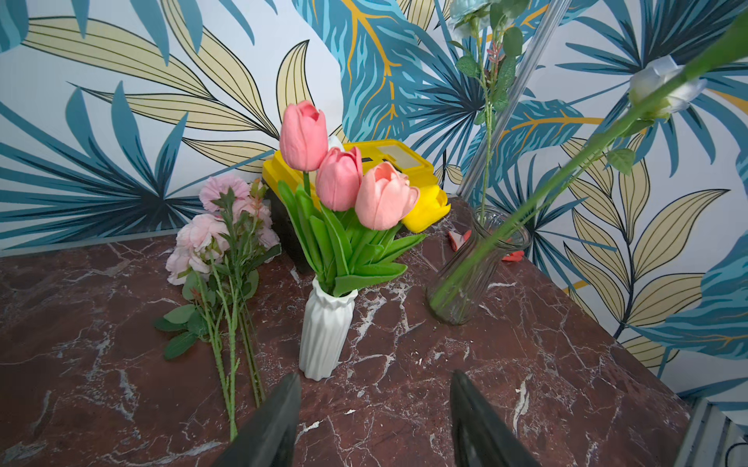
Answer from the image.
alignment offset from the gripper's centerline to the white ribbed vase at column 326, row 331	6cm left, 15cm down
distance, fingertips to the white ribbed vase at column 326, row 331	23cm
